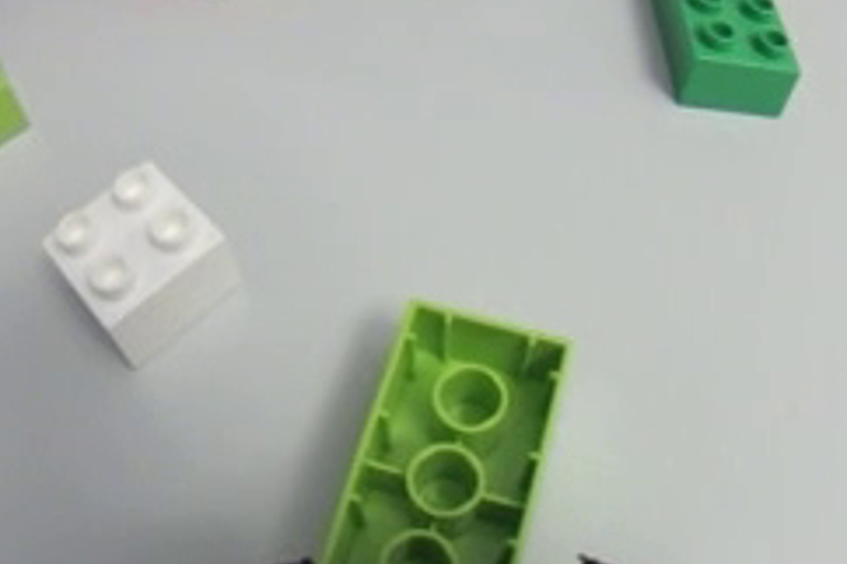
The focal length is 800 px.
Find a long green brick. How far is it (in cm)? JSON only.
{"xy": [432, 516], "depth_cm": 13.3}
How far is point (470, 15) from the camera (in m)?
0.22
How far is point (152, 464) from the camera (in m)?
0.15
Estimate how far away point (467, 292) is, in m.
0.18
